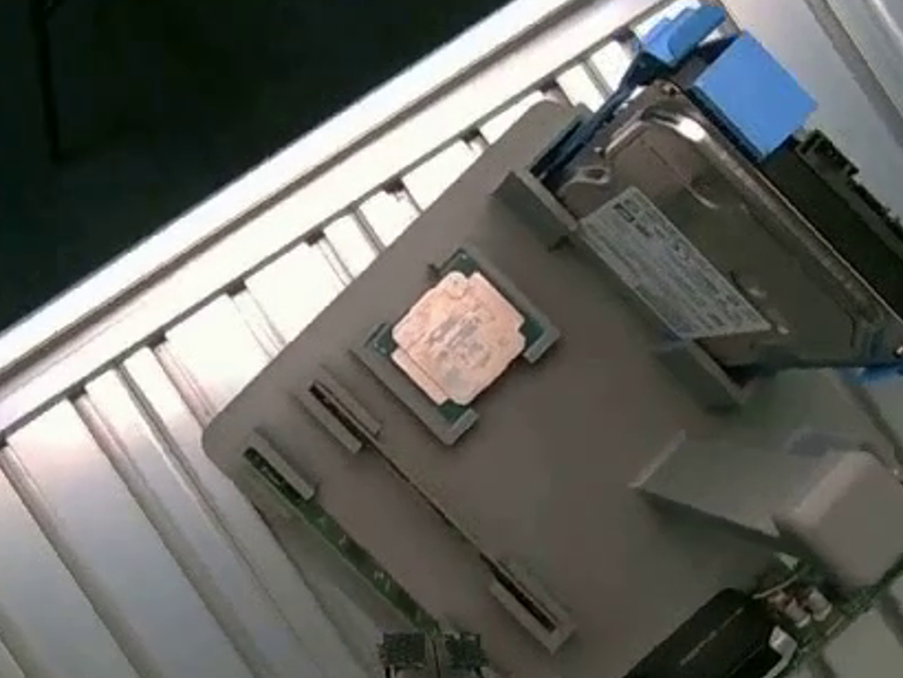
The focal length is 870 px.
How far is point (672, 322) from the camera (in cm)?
33.2
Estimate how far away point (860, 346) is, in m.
0.233
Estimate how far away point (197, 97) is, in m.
1.194
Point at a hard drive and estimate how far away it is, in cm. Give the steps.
Position in the image: (767, 260)
Opposite edges: (623, 110), (877, 364)
Apparent size = √((877 − 623)² + (364 − 110)²) = 359 px
True size ≈ 10.0 cm
Depth = focal length × true size / apparent size = 870 × 10.0 / 359 = 24.2 cm
